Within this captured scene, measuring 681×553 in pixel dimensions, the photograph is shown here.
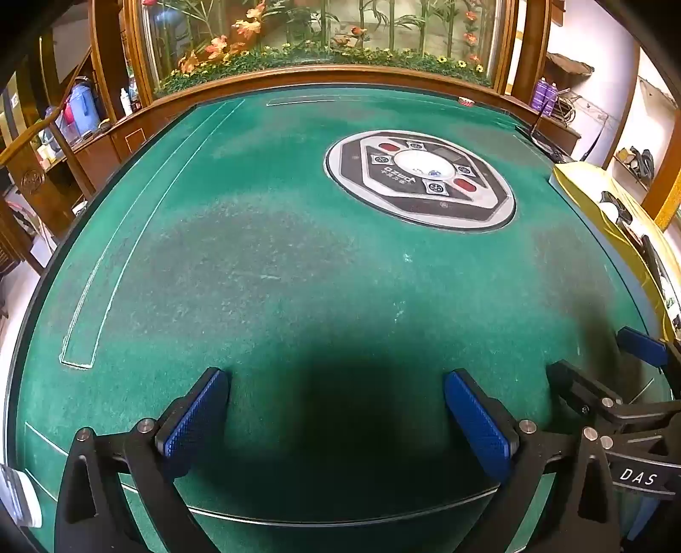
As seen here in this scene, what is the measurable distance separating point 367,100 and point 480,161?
10.50 inches

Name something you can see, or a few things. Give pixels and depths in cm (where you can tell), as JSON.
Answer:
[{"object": "tray", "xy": [587, 191]}, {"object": "green felt table", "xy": [255, 264], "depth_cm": 15.5}]

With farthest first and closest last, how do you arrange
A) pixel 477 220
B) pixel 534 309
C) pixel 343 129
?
pixel 343 129
pixel 477 220
pixel 534 309

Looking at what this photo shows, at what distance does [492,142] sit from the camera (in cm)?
30.3

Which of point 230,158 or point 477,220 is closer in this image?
point 477,220

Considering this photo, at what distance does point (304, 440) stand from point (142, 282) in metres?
0.151

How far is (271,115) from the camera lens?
0.328 metres

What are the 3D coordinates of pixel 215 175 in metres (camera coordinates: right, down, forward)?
(-0.121, -0.118, 0.223)

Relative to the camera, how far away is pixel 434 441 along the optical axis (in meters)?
0.098

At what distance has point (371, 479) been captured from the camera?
9.0 centimetres

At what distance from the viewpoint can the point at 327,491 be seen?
3.43 inches

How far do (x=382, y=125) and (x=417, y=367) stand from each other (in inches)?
12.52

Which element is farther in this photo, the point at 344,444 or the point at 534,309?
the point at 534,309

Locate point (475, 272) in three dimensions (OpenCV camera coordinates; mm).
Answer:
(90, -14, 153)

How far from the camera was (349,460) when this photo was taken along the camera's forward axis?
0.095 metres

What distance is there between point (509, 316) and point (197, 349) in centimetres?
18.1

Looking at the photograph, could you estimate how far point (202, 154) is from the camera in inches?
10.15

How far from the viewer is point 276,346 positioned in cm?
12.6
